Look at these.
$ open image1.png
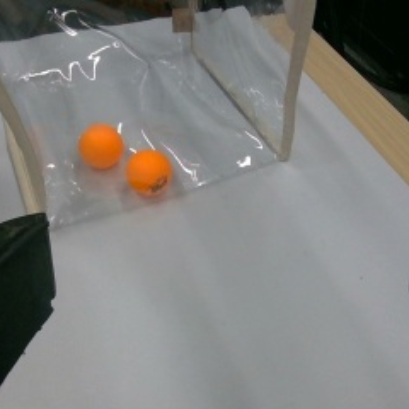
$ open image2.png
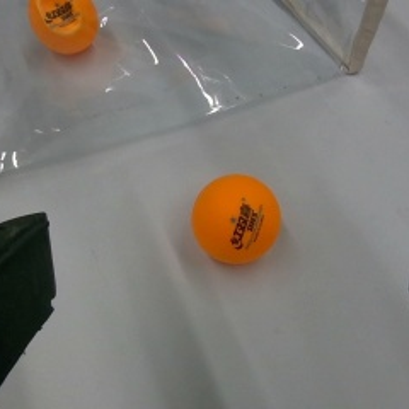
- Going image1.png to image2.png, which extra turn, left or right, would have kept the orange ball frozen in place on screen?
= right
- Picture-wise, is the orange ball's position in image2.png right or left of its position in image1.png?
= right
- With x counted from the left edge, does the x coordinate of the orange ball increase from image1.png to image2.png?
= yes
